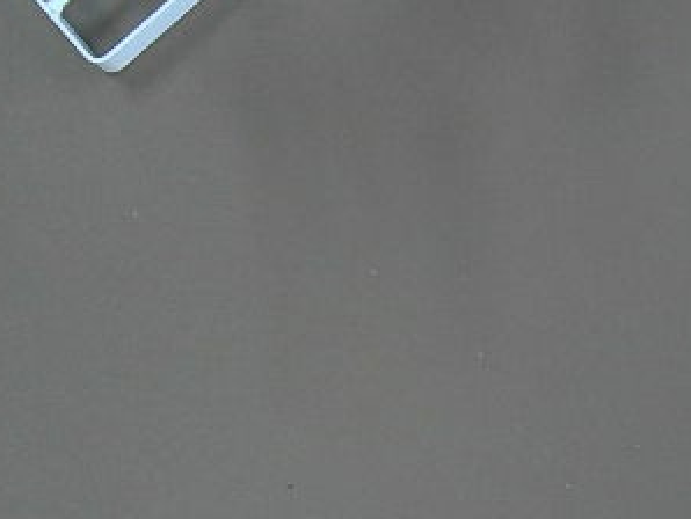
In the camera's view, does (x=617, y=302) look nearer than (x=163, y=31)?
Yes

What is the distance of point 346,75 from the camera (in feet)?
1.257

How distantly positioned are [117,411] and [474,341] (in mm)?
127

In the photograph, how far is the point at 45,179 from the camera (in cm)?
39.5

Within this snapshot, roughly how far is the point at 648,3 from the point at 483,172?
3.21 inches

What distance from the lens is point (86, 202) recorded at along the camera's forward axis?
0.393m

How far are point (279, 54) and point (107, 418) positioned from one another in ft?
0.459

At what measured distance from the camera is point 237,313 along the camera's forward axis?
38.3 centimetres

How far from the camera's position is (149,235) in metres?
0.389

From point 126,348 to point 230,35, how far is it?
4.51 inches

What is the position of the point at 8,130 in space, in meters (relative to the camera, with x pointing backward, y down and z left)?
(-0.398, -0.044, 0.116)

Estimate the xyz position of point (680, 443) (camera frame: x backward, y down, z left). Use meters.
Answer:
(-0.360, 0.064, -0.115)

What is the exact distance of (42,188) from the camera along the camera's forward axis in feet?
1.297

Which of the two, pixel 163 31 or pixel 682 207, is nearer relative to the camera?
pixel 682 207

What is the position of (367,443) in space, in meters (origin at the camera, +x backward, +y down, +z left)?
(-0.375, 0.064, -0.007)

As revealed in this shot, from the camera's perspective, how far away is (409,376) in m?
0.374

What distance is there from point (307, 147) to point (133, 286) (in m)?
0.077

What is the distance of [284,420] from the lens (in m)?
0.379

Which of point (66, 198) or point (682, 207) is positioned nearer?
point (682, 207)

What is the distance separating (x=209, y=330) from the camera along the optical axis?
1.261ft

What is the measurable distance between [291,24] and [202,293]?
0.098m
